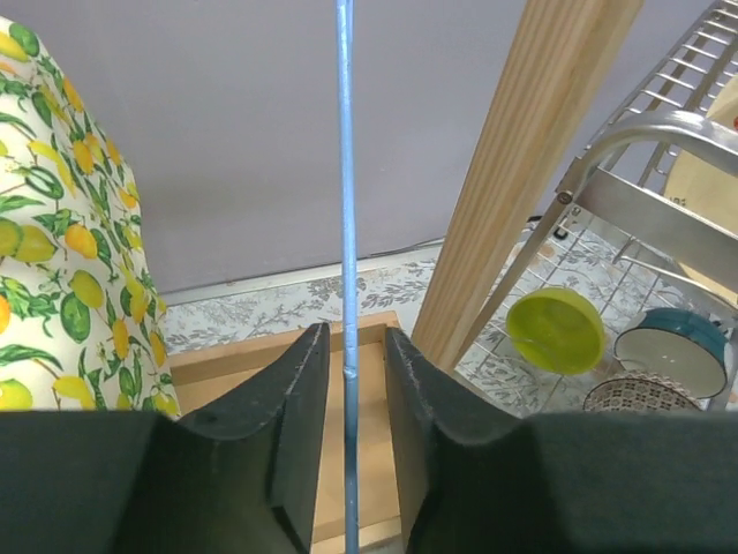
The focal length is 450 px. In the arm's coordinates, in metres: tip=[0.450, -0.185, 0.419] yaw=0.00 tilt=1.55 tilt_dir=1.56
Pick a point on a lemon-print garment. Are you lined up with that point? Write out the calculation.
Lemon-print garment: pixel (81, 305)
Where the gripper would land if lowered straight down: (315, 538)
Gap right in the picture ≈ -0.126 m
Gap up in the picture ≈ 0.046 m
Picture right, in the arm's axes = (cos(yaw), sin(yaw)) = (cos(0.00), sin(0.00)) = (1.000, 0.000)
Picture up, in the arm's axes = (-sin(yaw), cos(yaw)) = (0.000, 1.000)
Move = gap right * picture right + gap up * picture up = -0.126 * (1.000, 0.000) + 0.046 * (0.000, 1.000) = (-0.126, 0.046) m
Target = tip + move = (0.450, -0.185) + (-0.126, 0.046) = (0.324, -0.139) m
Length of the move = sqrt((-0.126)^2 + 0.046^2) = 0.134 m
Lined up (within 0.02 m)? 0.134 >= 0.02, so no
